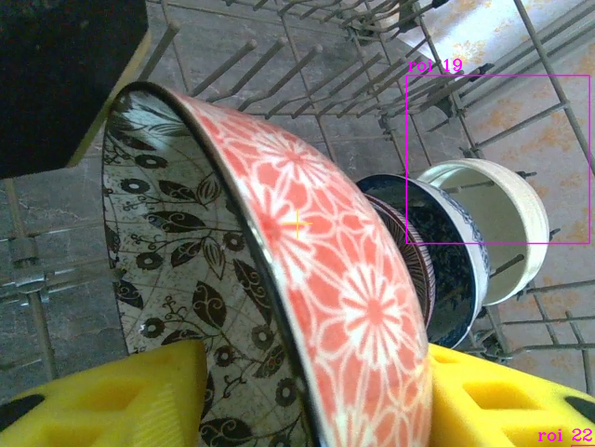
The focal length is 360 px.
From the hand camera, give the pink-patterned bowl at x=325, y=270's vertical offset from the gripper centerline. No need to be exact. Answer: Up: 4cm
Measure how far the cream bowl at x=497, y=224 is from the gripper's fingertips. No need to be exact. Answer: 26cm
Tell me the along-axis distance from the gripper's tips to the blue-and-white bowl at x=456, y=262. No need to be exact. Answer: 12cm
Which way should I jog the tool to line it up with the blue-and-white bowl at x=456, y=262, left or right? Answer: Right
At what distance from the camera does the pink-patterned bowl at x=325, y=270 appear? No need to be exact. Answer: 6cm
